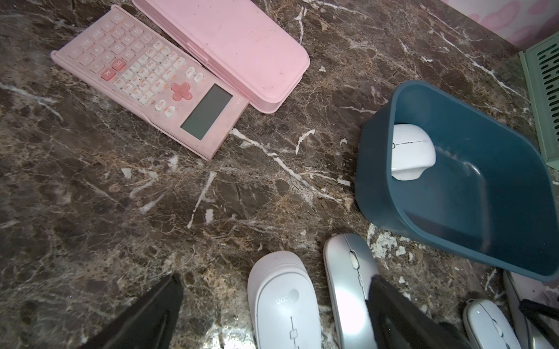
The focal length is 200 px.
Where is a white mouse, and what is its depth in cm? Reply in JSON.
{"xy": [284, 302], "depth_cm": 16.4}
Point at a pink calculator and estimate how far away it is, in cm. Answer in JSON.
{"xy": [145, 78], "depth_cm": 18.7}
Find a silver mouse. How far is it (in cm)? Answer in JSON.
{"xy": [350, 272], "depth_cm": 19.3}
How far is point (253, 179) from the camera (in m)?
0.210
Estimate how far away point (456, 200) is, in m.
0.277
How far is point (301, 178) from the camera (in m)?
0.226
